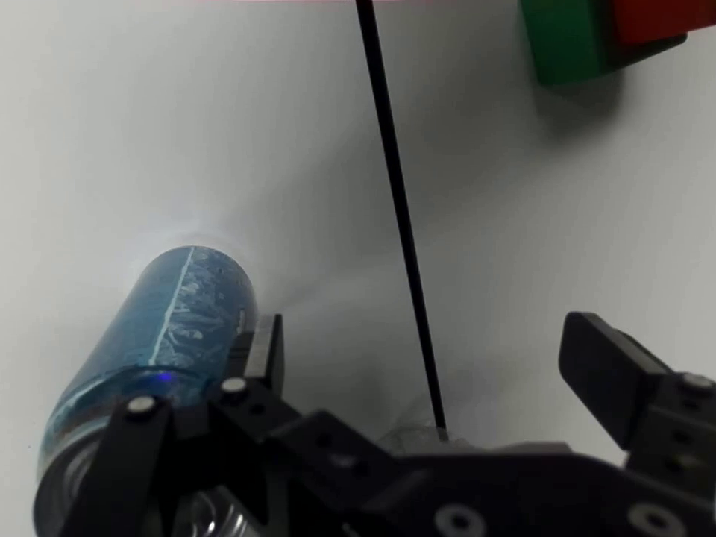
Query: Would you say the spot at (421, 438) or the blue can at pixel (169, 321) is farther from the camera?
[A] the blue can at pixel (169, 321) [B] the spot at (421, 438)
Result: B
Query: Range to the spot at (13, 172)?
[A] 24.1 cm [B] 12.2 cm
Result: A
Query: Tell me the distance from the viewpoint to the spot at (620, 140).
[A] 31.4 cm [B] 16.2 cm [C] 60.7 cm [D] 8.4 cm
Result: A
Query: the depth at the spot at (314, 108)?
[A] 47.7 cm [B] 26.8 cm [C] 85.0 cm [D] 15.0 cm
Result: B
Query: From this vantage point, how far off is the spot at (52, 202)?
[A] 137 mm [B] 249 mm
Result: B
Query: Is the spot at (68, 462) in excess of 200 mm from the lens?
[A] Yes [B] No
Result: B
